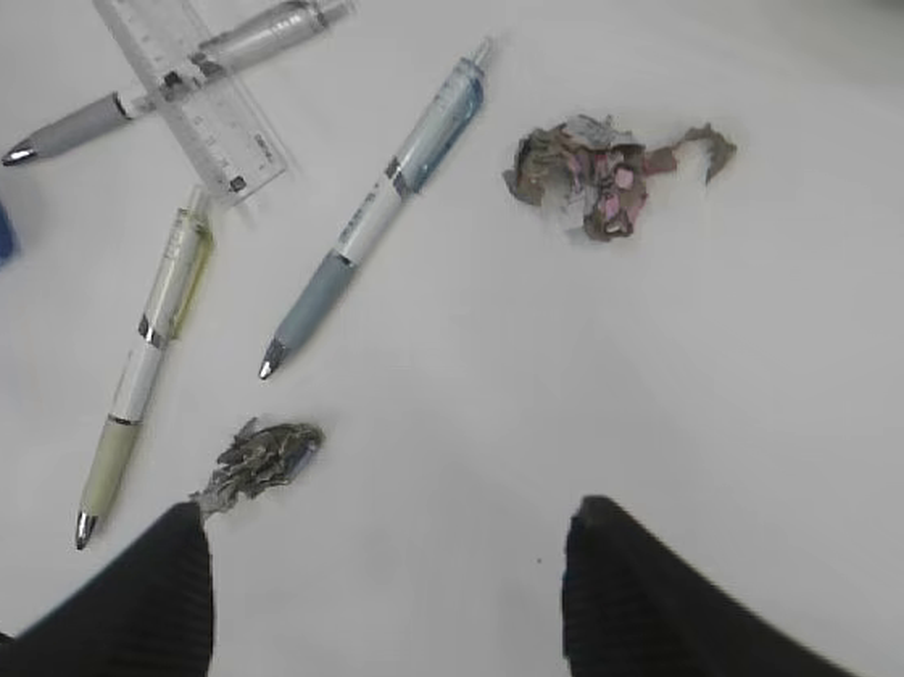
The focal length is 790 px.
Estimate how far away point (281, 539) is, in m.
0.31
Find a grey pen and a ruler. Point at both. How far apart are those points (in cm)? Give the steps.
Grey pen: pixel (458, 100), depth ≈ 28.5 cm
Ruler: pixel (211, 116), depth ≈ 30.5 cm
Gap in the image plane ≈ 9.3 cm
Depth gap = 30.5 - 28.5 = 2.0 cm
Distance = sqrt(gap in the image plane^2 + depth gap^2) = sqrt(9.3^2 + 2.0^2) = 9.5 cm
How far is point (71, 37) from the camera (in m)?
0.32
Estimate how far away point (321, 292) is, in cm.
29.3
